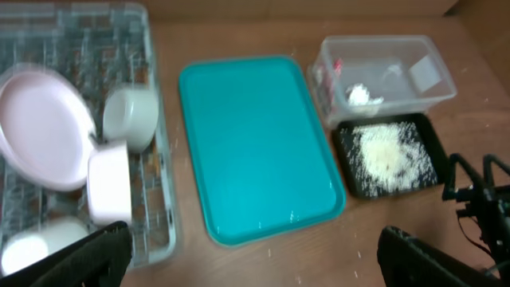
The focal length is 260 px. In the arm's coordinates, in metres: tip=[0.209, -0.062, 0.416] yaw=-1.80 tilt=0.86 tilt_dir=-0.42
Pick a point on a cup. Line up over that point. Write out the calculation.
Cup: pixel (40, 242)
Going straight down, the gripper lands at: (203, 246)
Error right in the picture ≈ -0.216 m
Error up in the picture ≈ 0.000 m
Picture right, in the arm's axes = (cos(yaw), sin(yaw)) = (cos(-1.80), sin(-1.80)) = (-0.227, -0.974)
Picture up, in the arm's axes = (-sin(yaw), cos(yaw)) = (0.974, -0.227)
Move = error right × picture right + error up × picture up = -0.216 × (-0.227, -0.974) + 0.000 × (0.974, -0.227) = (0.049, 0.210) m
New position = tip + move = (0.209, -0.062) + (0.049, 0.210) = (0.258, 0.148) m
Length of the move = √(0.049² + 0.210²) = 0.216 m
Already lined up (within 0.02 m)? 0.216 ≥ 0.02, so no
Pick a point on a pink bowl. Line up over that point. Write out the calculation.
Pink bowl: pixel (108, 183)
Going straight down, the gripper lands at: (203, 246)
Error right in the picture ≈ -0.136 m
Error up in the picture ≈ 0.073 m
Picture right, in the arm's axes = (cos(yaw), sin(yaw)) = (cos(-1.80), sin(-1.80)) = (-0.227, -0.974)
Picture up, in the arm's axes = (-sin(yaw), cos(yaw)) = (0.974, -0.227)
Move = error right × picture right + error up × picture up = -0.136 × (-0.227, -0.974) + 0.073 × (0.974, -0.227) = (0.102, 0.116) m
New position = tip + move = (0.209, -0.062) + (0.102, 0.116) = (0.311, 0.054) m
Length of the move = √(0.102² + 0.116²) = 0.154 m
Already lined up (within 0.02 m)? 0.154 ≥ 0.02, so no
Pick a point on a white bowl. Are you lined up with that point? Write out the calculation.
White bowl: pixel (129, 119)
Going straight down, the gripper lands at: (203, 246)
Error right in the picture ≈ -0.140 m
Error up in the picture ≈ 0.189 m
Picture right, in the arm's axes = (cos(yaw), sin(yaw)) = (cos(-1.80), sin(-1.80)) = (-0.227, -0.974)
Picture up, in the arm's axes = (-sin(yaw), cos(yaw)) = (0.974, -0.227)
Move = error right × picture right + error up × picture up = -0.140 × (-0.227, -0.974) + 0.189 × (0.974, -0.227) = (0.216, 0.093) m
New position = tip + move = (0.209, -0.062) + (0.216, 0.093) = (0.425, 0.031) m
Length of the move = √(0.216² + 0.093²) = 0.235 m
Lined up (within 0.02 m)? 0.235 ≥ 0.02, so no
